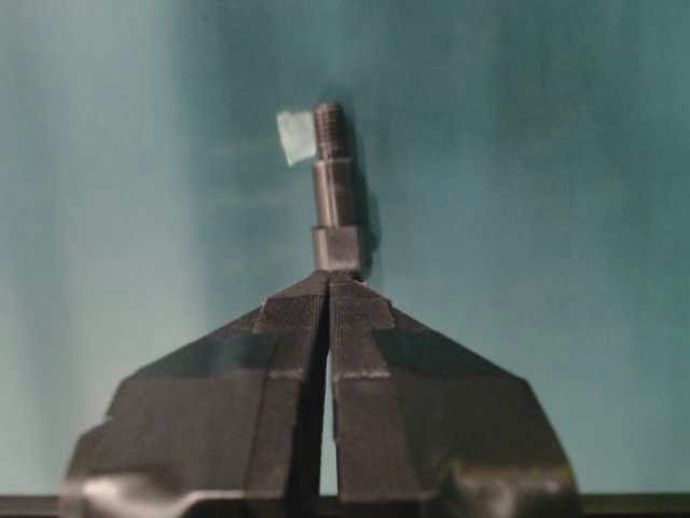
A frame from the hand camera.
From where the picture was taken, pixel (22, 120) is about 9 in away.
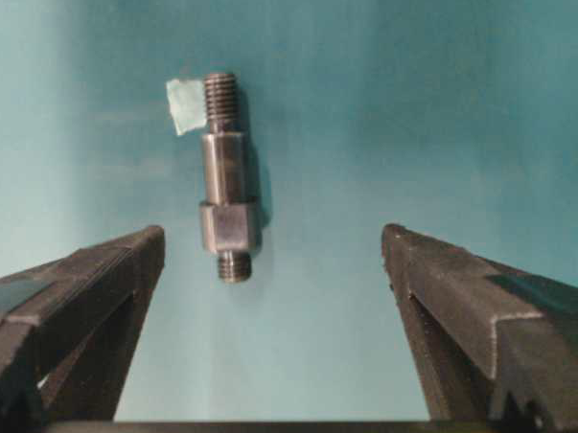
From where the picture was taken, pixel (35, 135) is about 7 in away.
